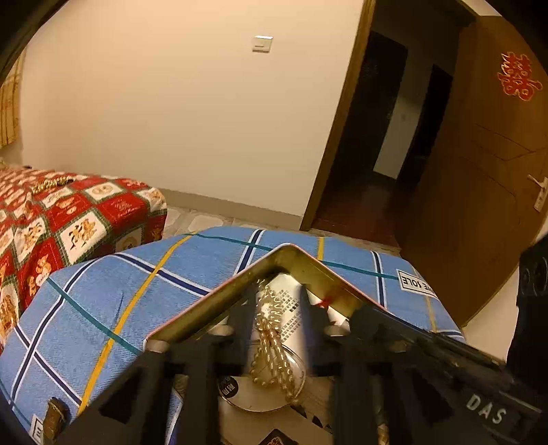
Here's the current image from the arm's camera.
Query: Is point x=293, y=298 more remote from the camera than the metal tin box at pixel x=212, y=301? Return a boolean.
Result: true
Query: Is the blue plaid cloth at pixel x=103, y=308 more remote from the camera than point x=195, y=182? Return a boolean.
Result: false
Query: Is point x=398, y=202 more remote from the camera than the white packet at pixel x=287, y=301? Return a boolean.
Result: true
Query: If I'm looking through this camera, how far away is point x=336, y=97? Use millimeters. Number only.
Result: 886
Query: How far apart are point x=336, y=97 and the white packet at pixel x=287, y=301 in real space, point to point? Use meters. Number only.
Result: 1.032
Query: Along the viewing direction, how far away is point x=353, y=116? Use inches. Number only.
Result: 86.7
